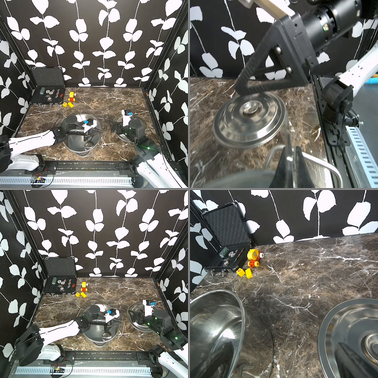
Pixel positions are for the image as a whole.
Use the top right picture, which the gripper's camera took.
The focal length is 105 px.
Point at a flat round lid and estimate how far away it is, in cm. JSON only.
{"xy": [248, 123], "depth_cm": 36.1}
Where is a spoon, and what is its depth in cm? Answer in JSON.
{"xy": [287, 128], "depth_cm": 36.4}
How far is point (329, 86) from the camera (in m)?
0.32
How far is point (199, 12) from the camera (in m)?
0.48
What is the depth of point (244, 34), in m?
0.53
